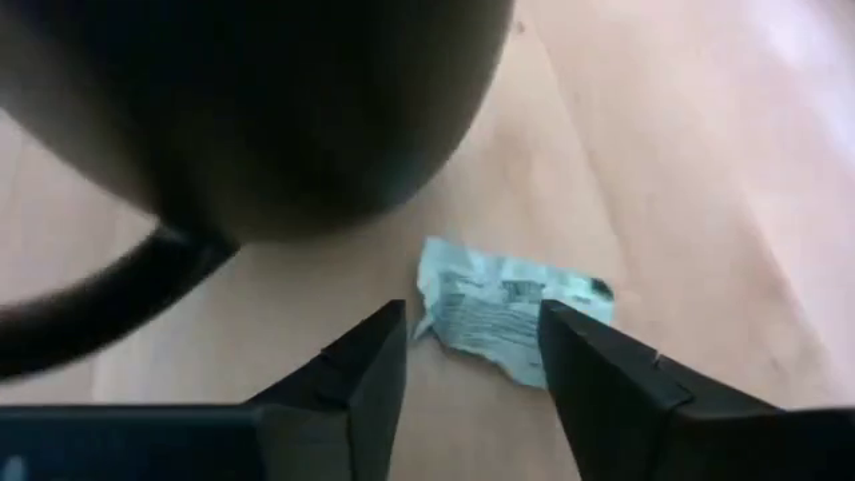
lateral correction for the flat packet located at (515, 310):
Right: 1.2 cm
